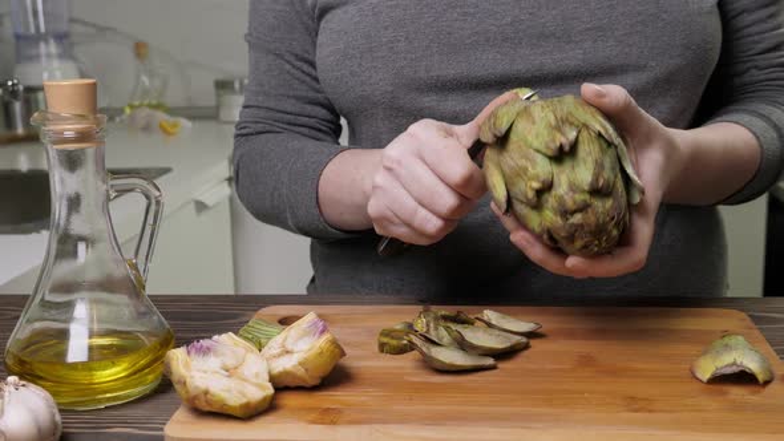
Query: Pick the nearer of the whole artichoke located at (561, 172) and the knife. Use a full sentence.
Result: Depth-wise, of the whole artichoke located at (561, 172) and the knife, the nearer is the whole artichoke.
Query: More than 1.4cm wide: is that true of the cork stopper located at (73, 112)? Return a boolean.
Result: True
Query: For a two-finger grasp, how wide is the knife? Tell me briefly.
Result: For the knife, the width is 1.9cm.
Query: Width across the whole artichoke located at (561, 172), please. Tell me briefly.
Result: For the whole artichoke located at (561, 172), the width is 10.5cm.
